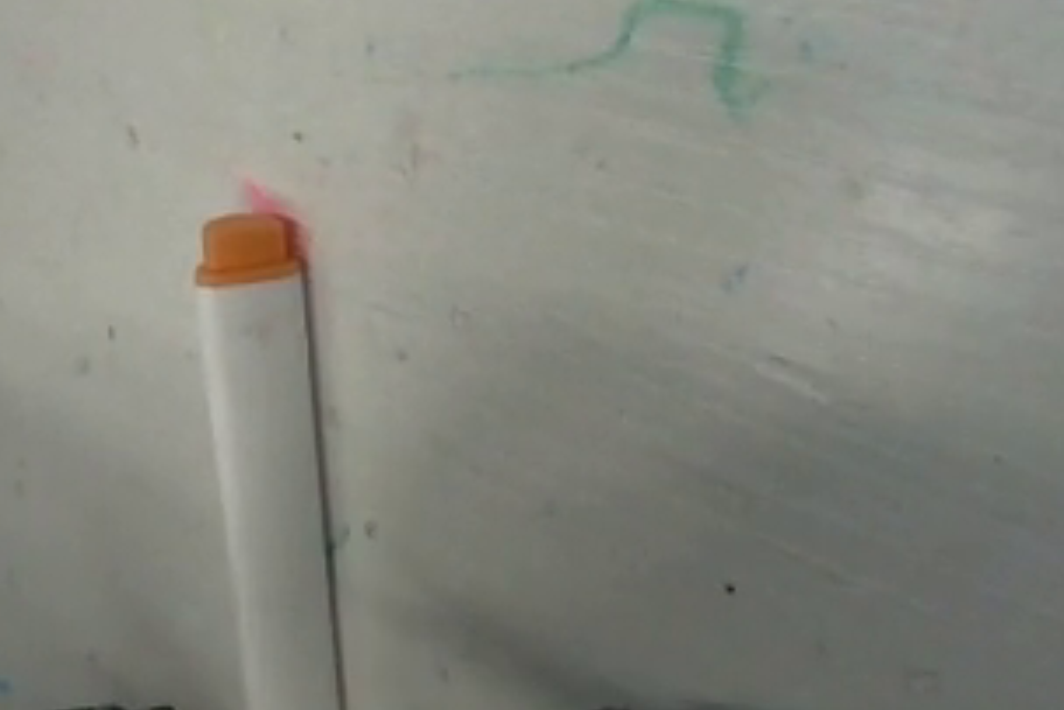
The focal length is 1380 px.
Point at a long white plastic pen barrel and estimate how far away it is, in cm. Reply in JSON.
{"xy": [250, 295], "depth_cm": 16.9}
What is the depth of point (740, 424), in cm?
13.5
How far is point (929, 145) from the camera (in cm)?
11.4
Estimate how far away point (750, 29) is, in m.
0.121
